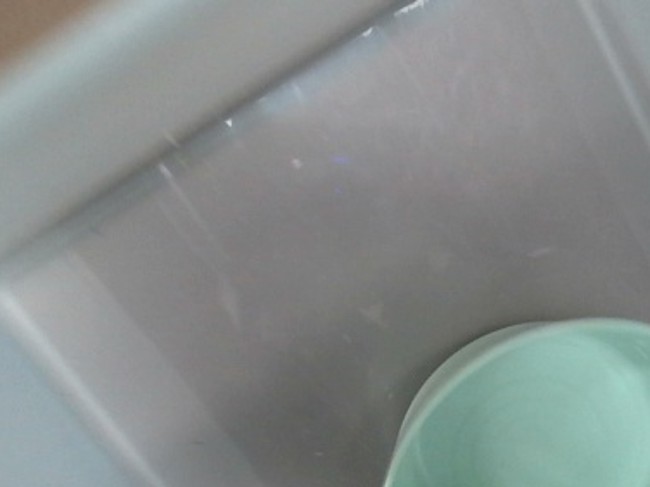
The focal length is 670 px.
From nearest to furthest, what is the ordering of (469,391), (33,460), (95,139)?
(95,139)
(33,460)
(469,391)

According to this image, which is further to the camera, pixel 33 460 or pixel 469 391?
pixel 469 391

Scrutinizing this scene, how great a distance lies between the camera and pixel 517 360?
0.224 meters

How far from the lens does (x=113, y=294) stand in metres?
0.225

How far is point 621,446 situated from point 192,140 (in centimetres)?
18.1

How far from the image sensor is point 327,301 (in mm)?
223

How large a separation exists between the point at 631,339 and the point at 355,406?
9.6 centimetres

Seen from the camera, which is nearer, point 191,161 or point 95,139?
point 95,139

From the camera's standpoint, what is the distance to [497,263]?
0.715ft

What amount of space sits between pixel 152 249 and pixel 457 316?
0.334 feet

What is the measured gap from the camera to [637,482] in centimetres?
22.9

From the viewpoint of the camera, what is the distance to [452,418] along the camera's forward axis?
0.228 meters

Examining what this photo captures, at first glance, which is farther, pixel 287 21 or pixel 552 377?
pixel 552 377

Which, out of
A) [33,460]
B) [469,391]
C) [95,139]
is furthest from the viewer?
[469,391]

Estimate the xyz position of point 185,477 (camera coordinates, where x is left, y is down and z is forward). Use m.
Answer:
(0.049, 0.084, 0.237)

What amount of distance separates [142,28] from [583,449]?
0.195 meters

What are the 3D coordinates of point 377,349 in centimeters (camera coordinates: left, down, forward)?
(-1.8, 3.6, 22.6)

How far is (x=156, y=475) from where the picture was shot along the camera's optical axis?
0.237 meters

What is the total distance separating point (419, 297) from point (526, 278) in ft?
0.119

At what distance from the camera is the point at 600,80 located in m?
0.205

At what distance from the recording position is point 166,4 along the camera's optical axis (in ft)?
0.487

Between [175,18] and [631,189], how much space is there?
14.6 centimetres

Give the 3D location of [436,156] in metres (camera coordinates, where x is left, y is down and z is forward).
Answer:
(-0.035, -0.027, 0.212)
